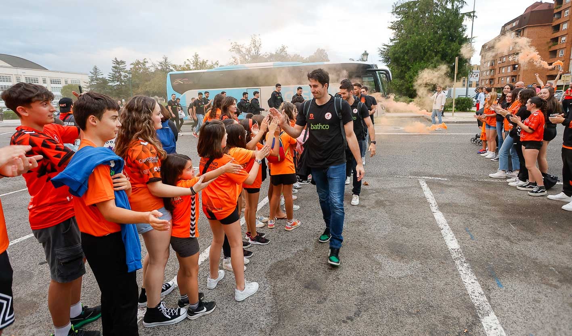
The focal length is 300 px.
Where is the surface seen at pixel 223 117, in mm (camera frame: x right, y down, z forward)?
(-1043, -840, 5027)

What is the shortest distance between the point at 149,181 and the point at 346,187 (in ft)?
15.5

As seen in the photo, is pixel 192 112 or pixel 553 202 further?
pixel 192 112

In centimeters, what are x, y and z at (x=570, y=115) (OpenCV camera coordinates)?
(475, -88, 501)

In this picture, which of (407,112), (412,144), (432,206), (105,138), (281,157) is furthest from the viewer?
(407,112)

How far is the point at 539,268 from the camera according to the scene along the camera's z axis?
320 centimetres

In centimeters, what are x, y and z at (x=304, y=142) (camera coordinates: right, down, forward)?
(30, -41, 480)

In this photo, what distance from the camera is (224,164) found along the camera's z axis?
8.35 ft

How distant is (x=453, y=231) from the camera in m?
4.12

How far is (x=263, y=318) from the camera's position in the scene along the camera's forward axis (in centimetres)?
261

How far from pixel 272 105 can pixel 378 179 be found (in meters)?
8.04

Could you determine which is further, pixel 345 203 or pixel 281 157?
pixel 345 203

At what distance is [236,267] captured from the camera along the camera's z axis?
281 cm

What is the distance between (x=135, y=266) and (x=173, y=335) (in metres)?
0.99

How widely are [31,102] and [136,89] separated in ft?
207

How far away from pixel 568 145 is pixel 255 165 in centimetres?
536

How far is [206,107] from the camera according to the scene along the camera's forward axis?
559 inches

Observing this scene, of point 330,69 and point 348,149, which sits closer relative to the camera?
point 348,149

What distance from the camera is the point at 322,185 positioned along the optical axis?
144 inches

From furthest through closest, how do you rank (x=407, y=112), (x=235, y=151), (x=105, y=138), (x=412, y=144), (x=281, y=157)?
(x=407, y=112) > (x=412, y=144) > (x=281, y=157) > (x=235, y=151) > (x=105, y=138)

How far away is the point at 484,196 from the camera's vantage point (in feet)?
17.8

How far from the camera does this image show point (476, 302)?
2.72m

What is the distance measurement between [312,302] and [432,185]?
4.45 m
